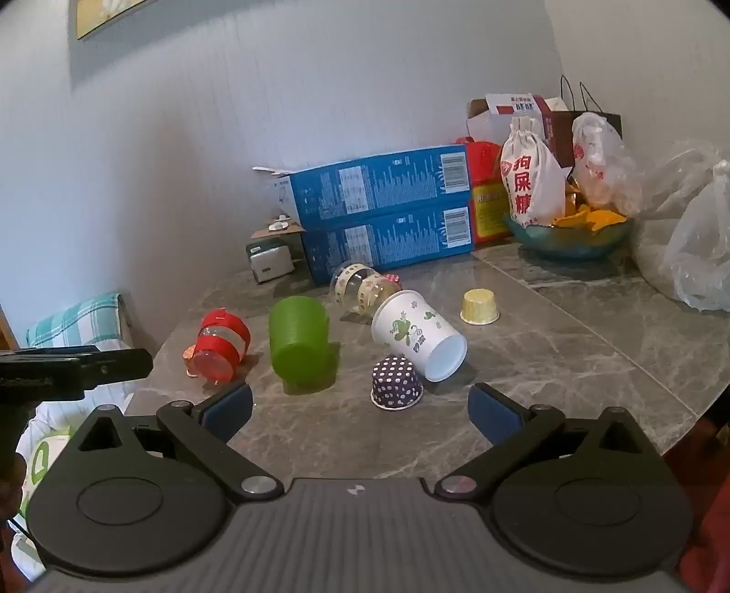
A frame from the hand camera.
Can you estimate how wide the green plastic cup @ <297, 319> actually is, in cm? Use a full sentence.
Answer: The real width of the green plastic cup @ <297, 319> is roughly 6.2 centimeters.
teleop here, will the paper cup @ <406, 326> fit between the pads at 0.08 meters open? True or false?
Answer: true
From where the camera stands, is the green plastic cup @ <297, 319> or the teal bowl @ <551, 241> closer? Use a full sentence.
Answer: Comparing the green plastic cup @ <297, 319> with the teal bowl @ <551, 241>, the nearer to the camera is the green plastic cup.
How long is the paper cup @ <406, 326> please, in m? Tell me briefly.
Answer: At its longest, the paper cup @ <406, 326> measures roughly 0.097 meters.
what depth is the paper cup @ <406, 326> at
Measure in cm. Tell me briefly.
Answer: The paper cup @ <406, 326> sits 31.3 centimeters from the camera.
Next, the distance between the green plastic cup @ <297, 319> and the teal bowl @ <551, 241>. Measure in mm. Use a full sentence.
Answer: From the green plastic cup @ <297, 319> to the teal bowl @ <551, 241> it is 377 millimeters.
